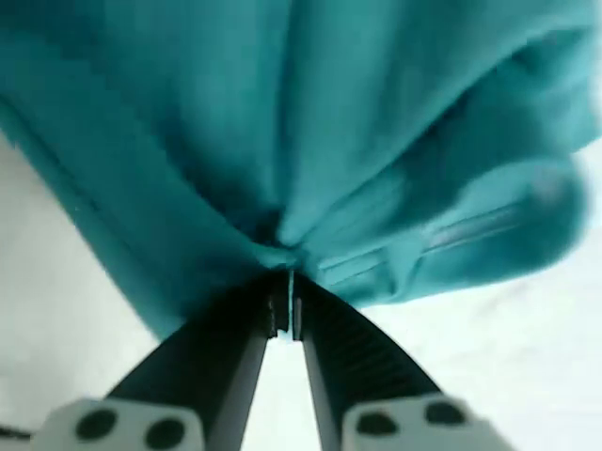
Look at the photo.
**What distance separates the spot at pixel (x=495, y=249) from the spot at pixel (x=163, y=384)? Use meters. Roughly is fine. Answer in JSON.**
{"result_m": 0.10}

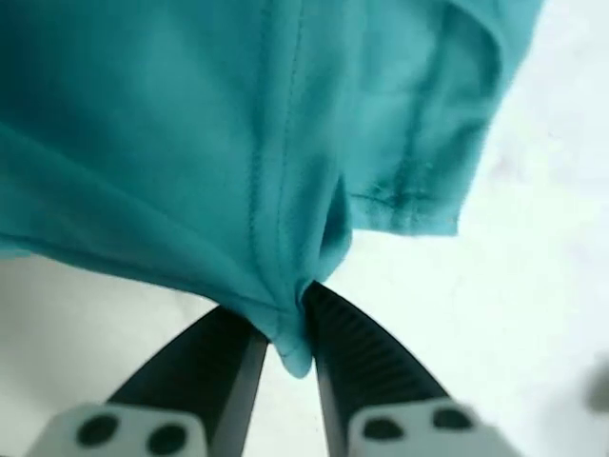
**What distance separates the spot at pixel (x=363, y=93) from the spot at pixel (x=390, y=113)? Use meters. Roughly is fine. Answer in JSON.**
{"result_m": 0.01}

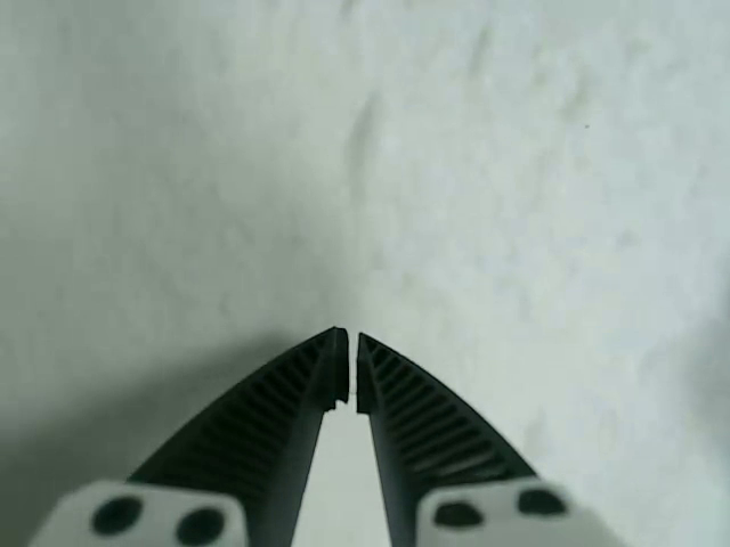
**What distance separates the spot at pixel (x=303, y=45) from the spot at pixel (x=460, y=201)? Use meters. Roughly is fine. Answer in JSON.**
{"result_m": 0.06}

